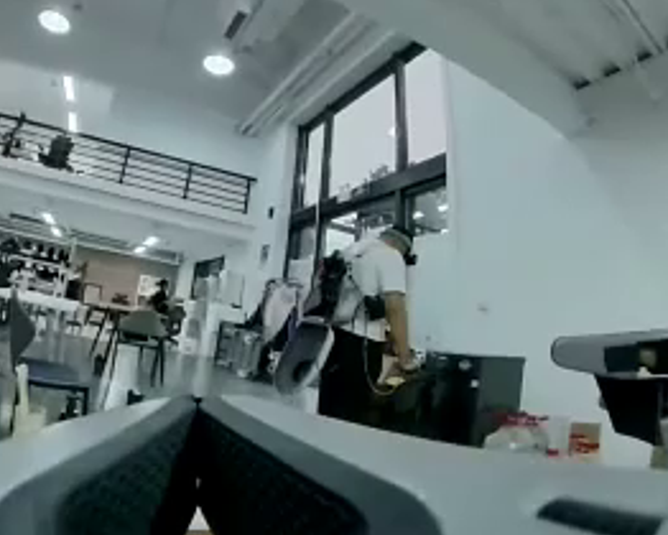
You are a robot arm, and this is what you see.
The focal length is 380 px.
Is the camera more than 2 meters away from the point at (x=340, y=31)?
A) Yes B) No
A
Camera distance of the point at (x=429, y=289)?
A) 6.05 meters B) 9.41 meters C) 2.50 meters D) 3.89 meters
D
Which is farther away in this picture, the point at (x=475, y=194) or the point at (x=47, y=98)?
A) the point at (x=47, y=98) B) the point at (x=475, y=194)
A
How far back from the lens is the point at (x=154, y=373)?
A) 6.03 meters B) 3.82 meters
B
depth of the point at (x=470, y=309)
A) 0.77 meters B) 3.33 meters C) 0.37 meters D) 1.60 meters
B
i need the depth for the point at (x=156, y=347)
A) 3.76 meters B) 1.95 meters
A
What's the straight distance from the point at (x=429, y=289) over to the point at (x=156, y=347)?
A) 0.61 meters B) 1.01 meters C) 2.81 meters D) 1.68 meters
C
